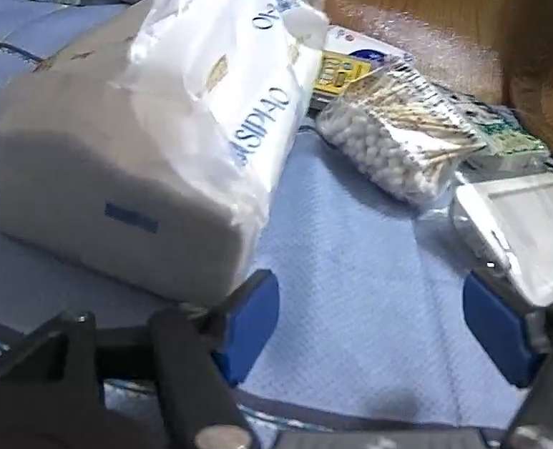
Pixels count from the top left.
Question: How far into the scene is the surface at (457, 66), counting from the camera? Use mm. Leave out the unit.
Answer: 457

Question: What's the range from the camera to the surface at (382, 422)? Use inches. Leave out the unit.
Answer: 5.9

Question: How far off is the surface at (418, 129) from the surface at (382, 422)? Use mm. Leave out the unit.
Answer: 153

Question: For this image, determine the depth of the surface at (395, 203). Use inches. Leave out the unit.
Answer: 9.7

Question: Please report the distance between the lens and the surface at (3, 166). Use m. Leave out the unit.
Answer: 0.145

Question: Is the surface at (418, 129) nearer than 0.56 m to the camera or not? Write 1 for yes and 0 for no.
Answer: 1

